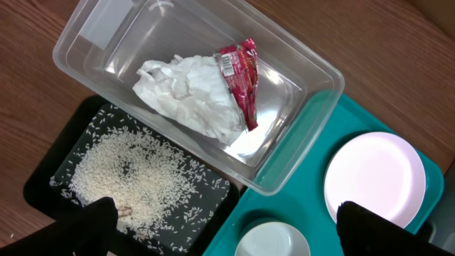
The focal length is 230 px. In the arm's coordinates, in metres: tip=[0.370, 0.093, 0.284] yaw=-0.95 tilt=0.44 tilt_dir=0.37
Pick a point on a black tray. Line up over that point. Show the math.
Black tray: pixel (41, 195)
Where the gripper would land: (207, 143)
Gap right in the image ≈ -0.257 m
Gap up in the image ≈ -0.081 m
Image right, in the arm's axes = (cos(yaw), sin(yaw)) = (cos(-0.95), sin(-0.95)) = (0.582, -0.813)
Image up, in the arm's axes = (-sin(yaw), cos(yaw)) = (0.813, 0.582)
Move = gap right × image right + gap up × image up = -0.257 × (0.582, -0.813) + (-0.081) × (0.813, 0.582) = (-0.215, 0.162) m
Target = tip + move = (0.370, 0.093) + (-0.215, 0.162) = (0.155, 0.255) m
Distance to move = √((-0.215)² + 0.162²) = 0.269 m
Lined up before moving (within 0.02 m)? 0.269 ≥ 0.02, so no
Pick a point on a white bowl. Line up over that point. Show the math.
White bowl: pixel (274, 239)
Where the gripper would land: (207, 143)
Gap right in the image ≈ 0.115 m
Gap up in the image ≈ -0.166 m
Image right, in the arm's axes = (cos(yaw), sin(yaw)) = (cos(-0.95), sin(-0.95)) = (0.582, -0.813)
Image up, in the arm's axes = (-sin(yaw), cos(yaw)) = (0.813, 0.582)
Move = gap right × image right + gap up × image up = 0.115 × (0.582, -0.813) + (-0.166) × (0.813, 0.582) = (-0.068, -0.190) m
Target = tip + move = (0.370, 0.093) + (-0.068, -0.190) = (0.302, -0.097) m
Distance to move = √((-0.068)² + (-0.190)²) = 0.202 m
Lined up before moving (within 0.02 m)? 0.202 ≥ 0.02, so no
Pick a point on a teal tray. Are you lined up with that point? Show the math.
Teal tray: pixel (296, 205)
Where the gripper would land: (207, 143)
Gap right in the image ≈ 0.154 m
Gap up in the image ≈ -0.110 m
Image right, in the arm's axes = (cos(yaw), sin(yaw)) = (cos(-0.95), sin(-0.95)) = (0.582, -0.813)
Image up, in the arm's axes = (-sin(yaw), cos(yaw)) = (0.813, 0.582)
Move = gap right × image right + gap up × image up = 0.154 × (0.582, -0.813) + (-0.110) × (0.813, 0.582) = (0.000, -0.189) m
Target = tip + move = (0.370, 0.093) + (0.000, -0.189) = (0.370, -0.096) m
Distance to move = √(0.000² + (-0.189)²) = 0.189 m
Lined up (within 0.02 m)? 0.189 ≥ 0.02, so no
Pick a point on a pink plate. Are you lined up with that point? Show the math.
Pink plate: pixel (375, 175)
Where the gripper would land: (207, 143)
Gap right in the image ≈ 0.298 m
Gap up in the image ≈ -0.057 m
Image right, in the arm's axes = (cos(yaw), sin(yaw)) = (cos(-0.95), sin(-0.95)) = (0.582, -0.813)
Image up, in the arm's axes = (-sin(yaw), cos(yaw)) = (0.813, 0.582)
Move = gap right × image right + gap up × image up = 0.298 × (0.582, -0.813) + (-0.057) × (0.813, 0.582) = (0.127, -0.275) m
Target = tip + move = (0.370, 0.093) + (0.127, -0.275) = (0.497, -0.182) m
Distance to move = √(0.127² + (-0.275)²) = 0.303 m
Lined up (within 0.02 m)? 0.303 ≥ 0.02, so no
